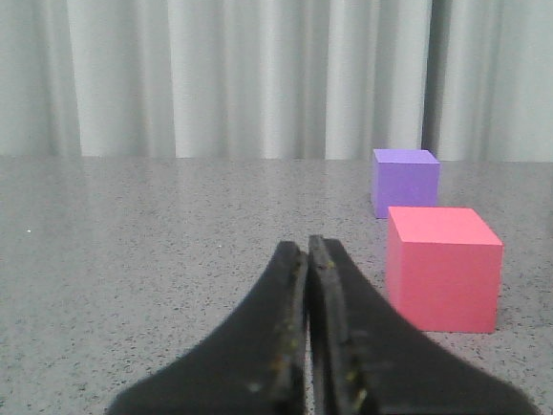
Scanning sideways across the image, starting from which edge, right or left, would the red-pink cube at pixel (444, 254) turn up sooner?

right

Suppose the purple cube at pixel (406, 175) and the red-pink cube at pixel (444, 254) were shifted, keeping their distances from the camera, so it looked straight through both. Which would be in front, the red-pink cube at pixel (444, 254) or the purple cube at pixel (406, 175)?

the red-pink cube

Pulled directly away from the camera, would the red-pink cube at pixel (444, 254) lead the way ahead of the purple cube at pixel (406, 175)?

no

